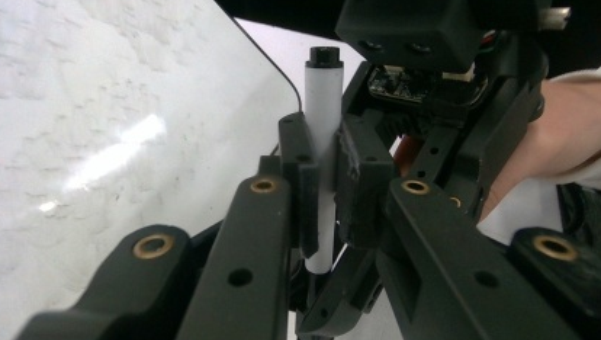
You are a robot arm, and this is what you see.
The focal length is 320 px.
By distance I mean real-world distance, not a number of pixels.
Distance (the spot at (124, 215), the spot at (333, 66)): 15 cm
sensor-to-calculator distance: not visible
camera range to the spot at (317, 66): 10 cm
camera-to-white marker distance: 10 cm
